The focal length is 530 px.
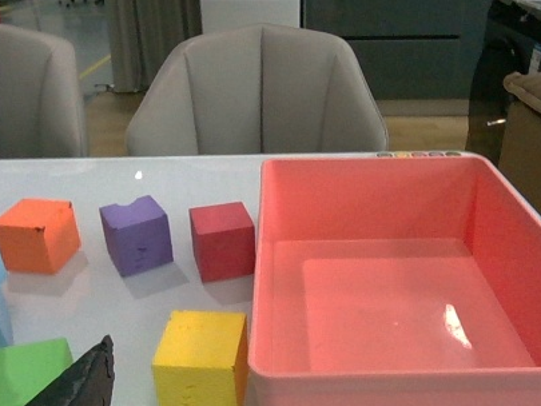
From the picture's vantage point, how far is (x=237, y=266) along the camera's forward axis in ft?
1.854

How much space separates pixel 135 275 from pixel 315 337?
218 mm

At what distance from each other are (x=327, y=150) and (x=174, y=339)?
70.8 centimetres

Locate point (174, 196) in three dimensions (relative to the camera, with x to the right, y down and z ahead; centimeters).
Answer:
(-13.5, -0.8, 75.0)

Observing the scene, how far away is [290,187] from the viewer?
602mm

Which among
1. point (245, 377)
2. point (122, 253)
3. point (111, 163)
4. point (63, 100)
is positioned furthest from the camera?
point (63, 100)

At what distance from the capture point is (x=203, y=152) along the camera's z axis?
43.02 inches

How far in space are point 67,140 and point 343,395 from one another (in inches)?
33.62

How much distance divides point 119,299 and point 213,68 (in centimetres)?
62.6

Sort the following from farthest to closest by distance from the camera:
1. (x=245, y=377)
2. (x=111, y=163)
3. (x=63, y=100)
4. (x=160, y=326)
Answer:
(x=63, y=100)
(x=111, y=163)
(x=160, y=326)
(x=245, y=377)

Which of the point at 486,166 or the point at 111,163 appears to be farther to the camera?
the point at 111,163

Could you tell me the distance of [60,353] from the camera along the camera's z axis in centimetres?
38.0

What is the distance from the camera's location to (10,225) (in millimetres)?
561

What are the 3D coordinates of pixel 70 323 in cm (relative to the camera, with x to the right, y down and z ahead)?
(-19.5, 11.8, 51.0)

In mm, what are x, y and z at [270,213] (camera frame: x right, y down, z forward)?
(0, 11, 552)

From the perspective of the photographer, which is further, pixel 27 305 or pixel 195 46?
pixel 195 46

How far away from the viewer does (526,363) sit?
440 mm

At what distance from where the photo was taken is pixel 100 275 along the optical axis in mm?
581

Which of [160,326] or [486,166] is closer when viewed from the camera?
[160,326]

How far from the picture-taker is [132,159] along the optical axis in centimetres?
87.4

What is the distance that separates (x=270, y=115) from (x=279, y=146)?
6.4cm

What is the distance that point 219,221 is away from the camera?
560 millimetres

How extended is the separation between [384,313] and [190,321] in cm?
20.0
